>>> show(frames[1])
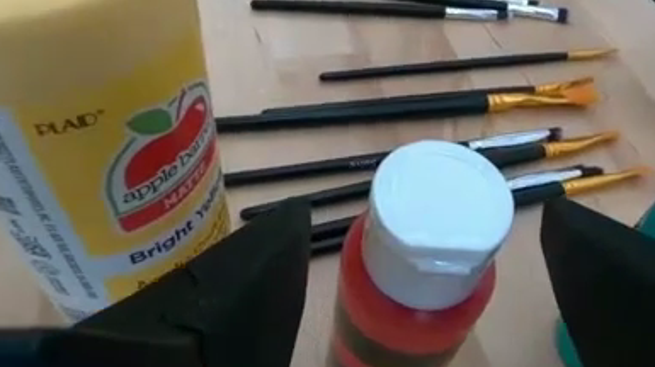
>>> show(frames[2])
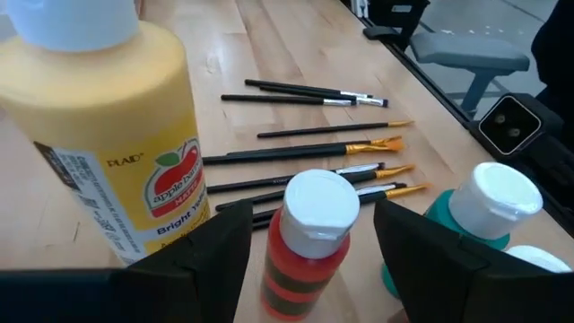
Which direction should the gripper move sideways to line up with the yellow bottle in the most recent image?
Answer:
left
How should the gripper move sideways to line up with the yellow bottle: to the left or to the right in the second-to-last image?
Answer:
left
